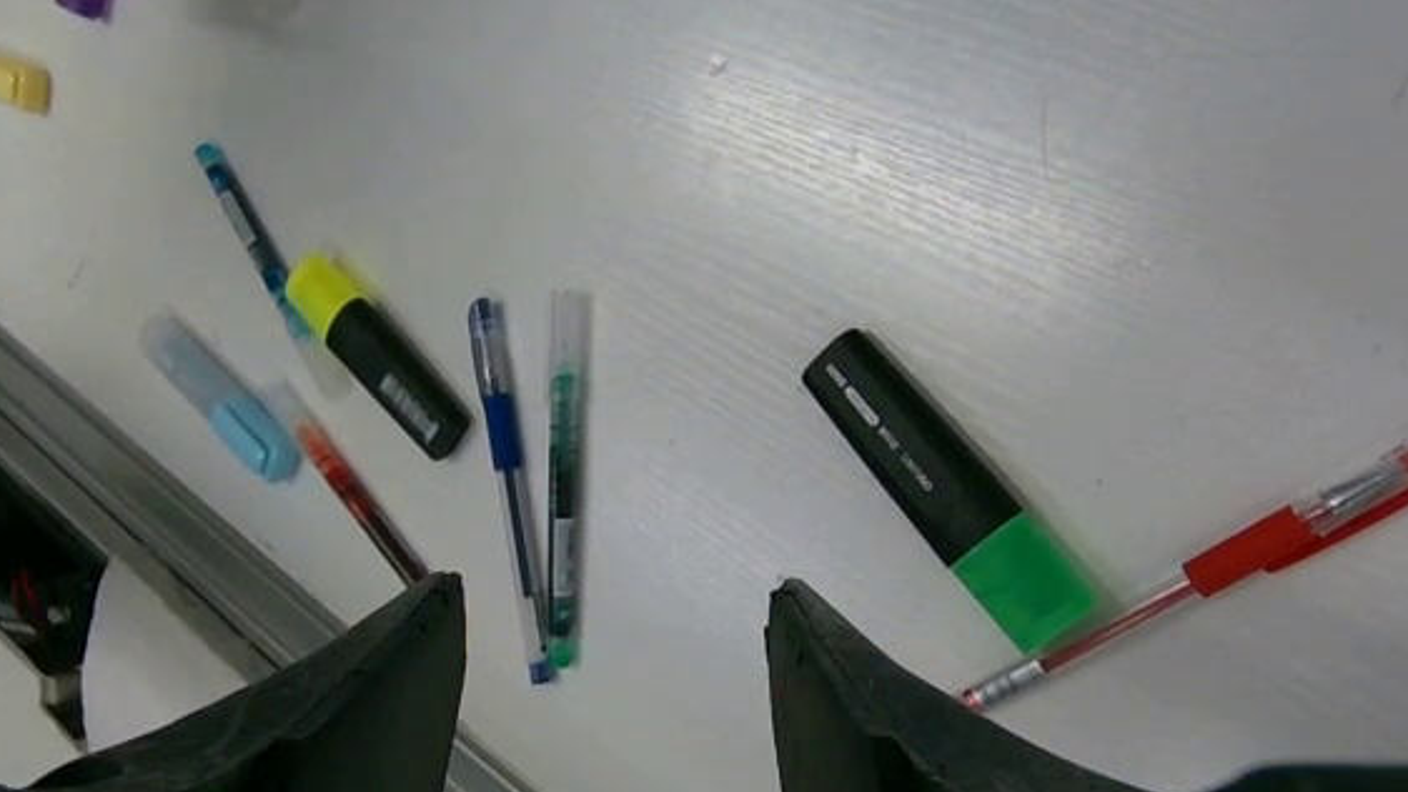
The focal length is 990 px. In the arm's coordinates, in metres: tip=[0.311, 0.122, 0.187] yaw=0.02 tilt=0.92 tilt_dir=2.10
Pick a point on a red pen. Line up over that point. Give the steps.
Red pen: pixel (1376, 492)
Going straight down, the gripper lands at: (929, 491)
Offset right in the image ≈ 0.104 m
Offset up in the image ≈ 0.006 m
Image right, in the arm's axes = (cos(yaw), sin(yaw)) = (cos(0.02), sin(0.02)) = (1.000, 0.020)
Image up, in the arm's axes = (-sin(yaw), cos(yaw)) = (-0.020, 1.000)
Move = offset right * image right + offset up * image up = 0.104 * (1.000, 0.020) + 0.006 * (-0.020, 1.000) = (0.104, 0.008) m
New position = tip + move = (0.311, 0.122) + (0.104, 0.008) = (0.415, 0.130) m
Distance to move = sqrt(0.104^2 + 0.008^2) = 0.104 m
Lined up before moving (within 0.02 m)? 0.104 >= 0.02, so no
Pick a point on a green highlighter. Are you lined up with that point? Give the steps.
Green highlighter: pixel (998, 552)
Going straight down, the gripper lands at: (929, 491)
Offset right in the image ≈ 0.020 m
Offset up in the image ≈ -0.016 m
Image right, in the arm's axes = (cos(yaw), sin(yaw)) = (cos(0.02), sin(0.02)) = (1.000, 0.020)
Image up, in the arm's axes = (-sin(yaw), cos(yaw)) = (-0.020, 1.000)
Move = offset right * image right + offset up * image up = 0.020 * (1.000, 0.020) + (-0.016) * (-0.020, 1.000) = (0.020, -0.016) m
New position = tip + move = (0.311, 0.122) + (0.020, -0.016) = (0.331, 0.106) m
Distance to move = sqrt(0.020^2 + (-0.016)^2) = 0.026 m
Lined up (within 0.02 m)? 0.026 >= 0.02, so no
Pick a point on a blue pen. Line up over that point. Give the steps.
Blue pen: pixel (492, 364)
Going straight down, the gripper lands at: (929, 491)
Offset right in the image ≈ -0.172 m
Offset up in the image ≈ 0.035 m
Image right, in the arm's axes = (cos(yaw), sin(yaw)) = (cos(0.02), sin(0.02)) = (1.000, 0.020)
Image up, in the arm's axes = (-sin(yaw), cos(yaw)) = (-0.020, 1.000)
Move = offset right * image right + offset up * image up = -0.172 * (1.000, 0.020) + 0.035 * (-0.020, 1.000) = (-0.173, 0.032) m
New position = tip + move = (0.311, 0.122) + (-0.173, 0.032) = (0.138, 0.154) m
Distance to move = sqrt((-0.173)^2 + 0.032^2) = 0.176 m
Lined up before moving (within 0.02 m)? 0.176 >= 0.02, so no
